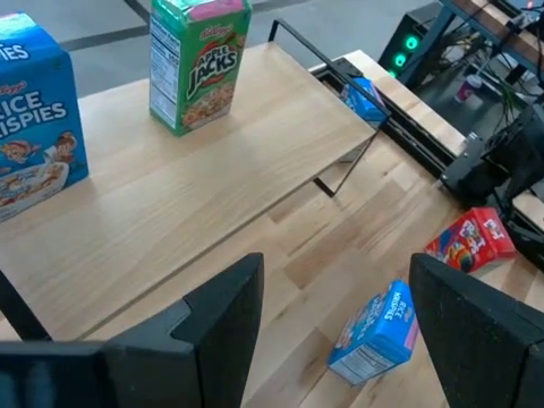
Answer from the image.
In the end effector frame, the vertical misalignment between the approach axis and the blue cereal box seen at (13,126) is 0.026 m up.
With the gripper as reference, the blue cereal box seen at (13,126) sits to the left.
